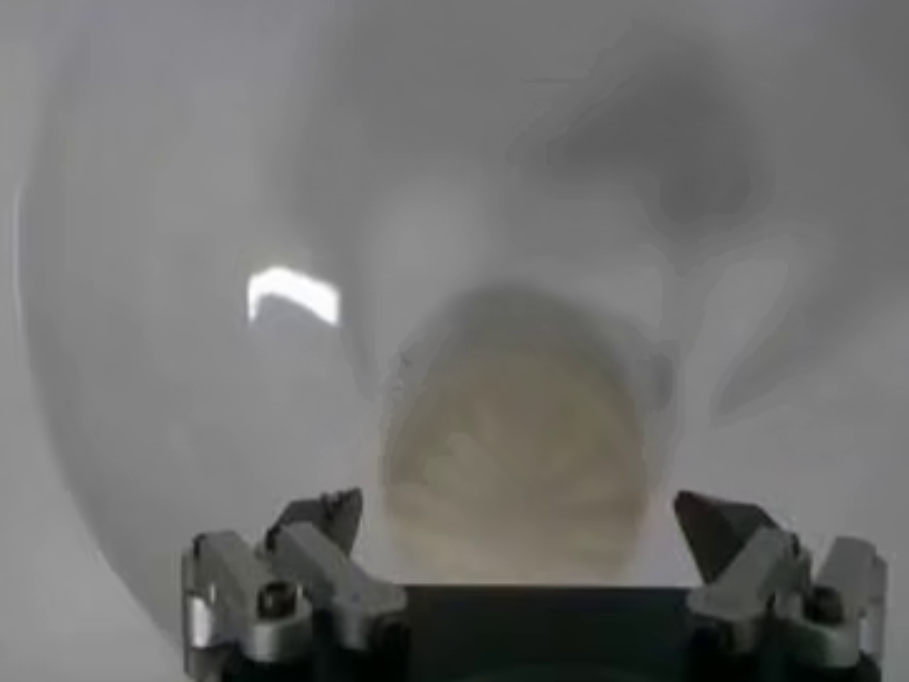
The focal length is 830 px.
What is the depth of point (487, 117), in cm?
24.0
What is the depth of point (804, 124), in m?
0.237
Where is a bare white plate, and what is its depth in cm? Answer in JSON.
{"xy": [877, 174], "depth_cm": 23.9}
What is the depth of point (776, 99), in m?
0.236
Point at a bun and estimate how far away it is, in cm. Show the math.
Location: (519, 451)
Opposite edges: (386, 447), (643, 447)
Span in pixels = 643 - 386 = 257 px
Physical span: about 8.0 cm
Distance = focal length * physical span / span in pixels = 830 * 8.0 / 257 = 25.8 cm
